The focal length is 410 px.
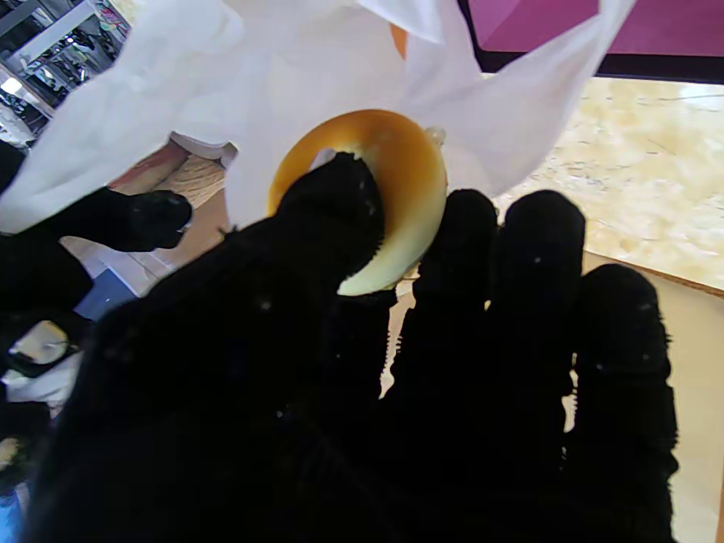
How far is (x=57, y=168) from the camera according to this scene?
13.7 centimetres

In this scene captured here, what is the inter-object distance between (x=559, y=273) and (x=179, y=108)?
136 mm

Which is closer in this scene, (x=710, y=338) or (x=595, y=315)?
(x=595, y=315)

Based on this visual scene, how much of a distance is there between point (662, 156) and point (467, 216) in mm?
239

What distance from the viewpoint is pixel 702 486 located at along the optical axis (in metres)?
0.28

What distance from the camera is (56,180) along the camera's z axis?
0.455 feet

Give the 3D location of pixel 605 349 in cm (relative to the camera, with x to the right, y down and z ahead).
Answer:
(6.1, 1.9, 9.8)

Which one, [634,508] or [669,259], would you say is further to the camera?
[669,259]

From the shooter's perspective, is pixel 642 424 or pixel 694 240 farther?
pixel 694 240

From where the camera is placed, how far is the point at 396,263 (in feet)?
0.35

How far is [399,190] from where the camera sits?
10.5 centimetres

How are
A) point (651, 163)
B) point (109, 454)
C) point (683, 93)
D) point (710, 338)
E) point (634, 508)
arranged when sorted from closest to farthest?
point (109, 454)
point (634, 508)
point (683, 93)
point (651, 163)
point (710, 338)

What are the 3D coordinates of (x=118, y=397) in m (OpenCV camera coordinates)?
(-0.031, 0.016, 0.055)

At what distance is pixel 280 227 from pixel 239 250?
10 millimetres

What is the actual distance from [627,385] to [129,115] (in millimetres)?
168

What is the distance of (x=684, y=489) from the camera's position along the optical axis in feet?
0.91

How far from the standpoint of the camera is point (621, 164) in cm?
29.1

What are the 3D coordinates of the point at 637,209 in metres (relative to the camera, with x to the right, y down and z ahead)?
(0.220, -0.050, 0.314)

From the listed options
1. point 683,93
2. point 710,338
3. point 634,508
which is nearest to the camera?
point 634,508

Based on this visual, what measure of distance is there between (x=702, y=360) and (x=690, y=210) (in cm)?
13.4

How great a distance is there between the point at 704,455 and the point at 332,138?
36.1 cm

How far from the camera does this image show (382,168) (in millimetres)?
107

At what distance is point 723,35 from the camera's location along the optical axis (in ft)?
0.47
